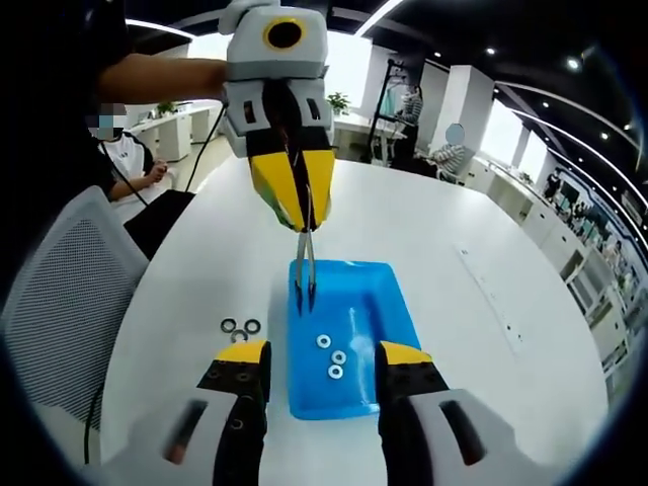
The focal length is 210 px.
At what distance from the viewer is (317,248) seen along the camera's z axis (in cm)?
34.2

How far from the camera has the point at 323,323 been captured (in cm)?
23.8

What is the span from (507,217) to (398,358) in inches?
40.44

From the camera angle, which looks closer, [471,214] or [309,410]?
[309,410]

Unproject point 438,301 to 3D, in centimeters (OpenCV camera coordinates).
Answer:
(17.5, 8.3, 29.0)

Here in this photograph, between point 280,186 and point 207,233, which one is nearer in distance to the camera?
point 280,186

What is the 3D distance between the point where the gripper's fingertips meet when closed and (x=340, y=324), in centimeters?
11.9

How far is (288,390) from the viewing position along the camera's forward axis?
0.567ft

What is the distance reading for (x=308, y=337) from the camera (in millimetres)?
221

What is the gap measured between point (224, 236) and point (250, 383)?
303 millimetres

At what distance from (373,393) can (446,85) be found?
4864mm

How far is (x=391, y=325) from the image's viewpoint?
22.5 cm

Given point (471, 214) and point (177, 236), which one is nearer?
point (177, 236)

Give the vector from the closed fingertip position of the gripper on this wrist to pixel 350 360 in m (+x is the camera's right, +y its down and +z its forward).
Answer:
(0.023, 0.060, 0.080)

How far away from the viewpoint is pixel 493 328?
253 mm

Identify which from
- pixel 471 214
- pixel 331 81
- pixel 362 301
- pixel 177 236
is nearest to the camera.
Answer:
pixel 362 301

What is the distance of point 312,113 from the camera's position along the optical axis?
133mm

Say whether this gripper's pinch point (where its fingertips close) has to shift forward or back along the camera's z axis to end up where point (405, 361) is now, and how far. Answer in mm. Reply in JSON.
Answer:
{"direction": "back", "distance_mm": 45}

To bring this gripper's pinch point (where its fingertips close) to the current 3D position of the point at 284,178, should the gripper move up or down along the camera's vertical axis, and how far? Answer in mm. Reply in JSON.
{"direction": "up", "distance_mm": 100}

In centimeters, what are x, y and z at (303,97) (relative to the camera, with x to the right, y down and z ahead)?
(-1.7, -11.3, 13.2)

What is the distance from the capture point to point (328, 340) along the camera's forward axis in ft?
0.715

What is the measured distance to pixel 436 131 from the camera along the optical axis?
3.357 metres

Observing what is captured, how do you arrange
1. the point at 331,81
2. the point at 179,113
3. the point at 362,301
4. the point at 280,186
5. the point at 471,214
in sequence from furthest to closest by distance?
1. the point at 331,81
2. the point at 179,113
3. the point at 471,214
4. the point at 362,301
5. the point at 280,186

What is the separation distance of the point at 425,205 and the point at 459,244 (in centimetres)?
17.6

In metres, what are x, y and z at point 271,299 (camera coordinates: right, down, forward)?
(-0.066, 0.064, 0.255)

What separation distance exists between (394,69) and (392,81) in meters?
0.132

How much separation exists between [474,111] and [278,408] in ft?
15.281
